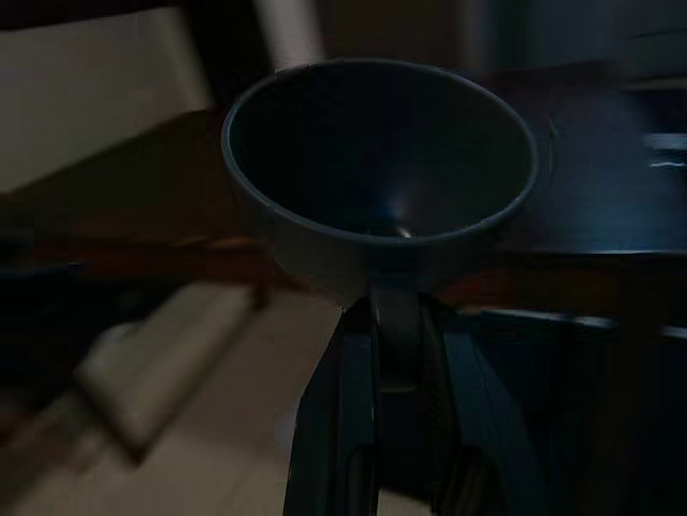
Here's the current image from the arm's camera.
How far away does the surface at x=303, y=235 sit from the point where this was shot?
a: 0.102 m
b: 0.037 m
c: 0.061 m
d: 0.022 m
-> a
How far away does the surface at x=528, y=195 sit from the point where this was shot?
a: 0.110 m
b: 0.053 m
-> a
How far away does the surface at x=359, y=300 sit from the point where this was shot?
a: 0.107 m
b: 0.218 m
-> a
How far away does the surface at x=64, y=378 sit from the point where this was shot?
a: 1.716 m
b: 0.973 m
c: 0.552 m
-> b
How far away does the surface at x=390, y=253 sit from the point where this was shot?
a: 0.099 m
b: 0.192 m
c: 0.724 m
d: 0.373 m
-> a
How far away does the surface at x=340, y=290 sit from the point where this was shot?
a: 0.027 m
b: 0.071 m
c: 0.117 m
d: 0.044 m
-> c
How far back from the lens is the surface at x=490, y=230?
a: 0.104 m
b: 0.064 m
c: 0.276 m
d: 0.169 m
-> a
